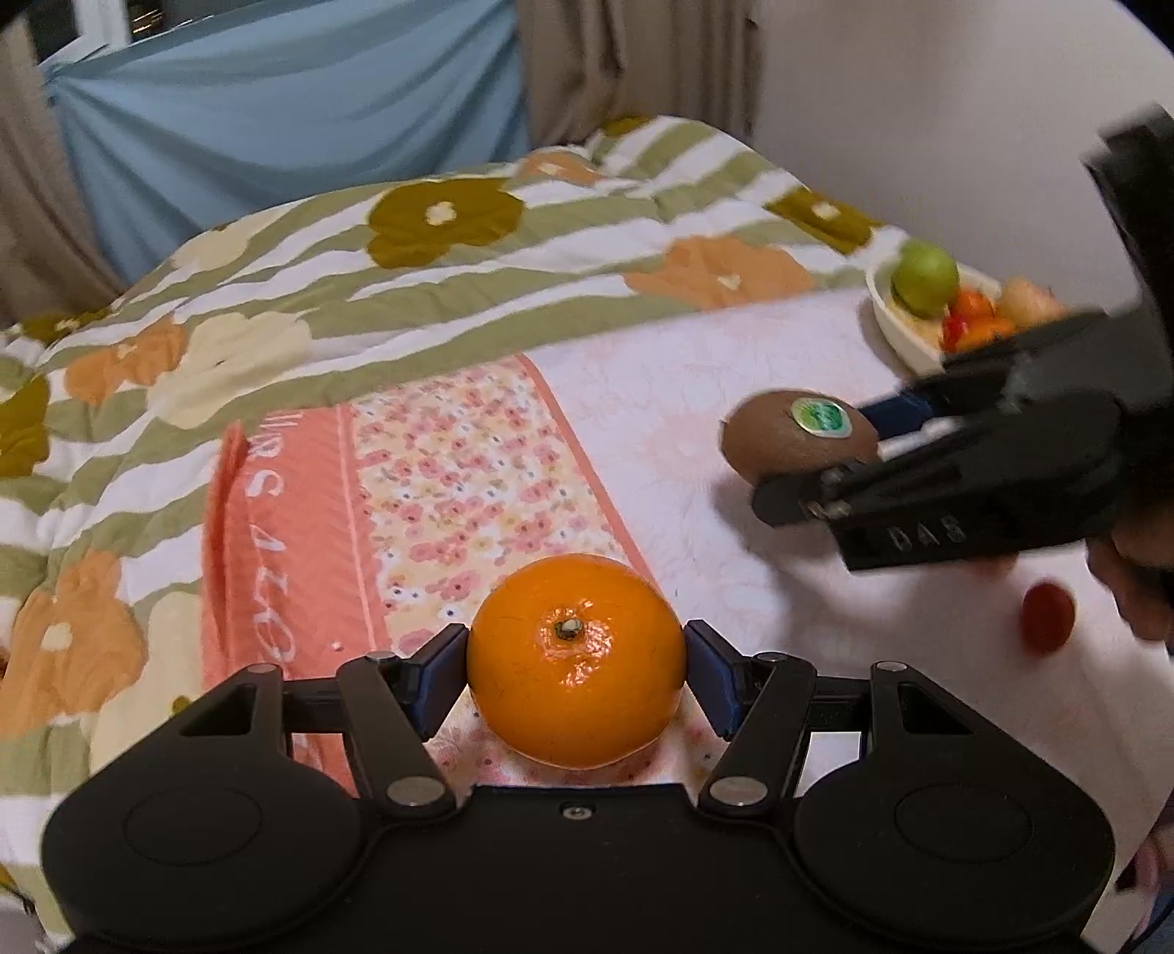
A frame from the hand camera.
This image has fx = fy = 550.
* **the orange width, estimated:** 5.5 centimetres.
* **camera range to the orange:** 12.5 centimetres.
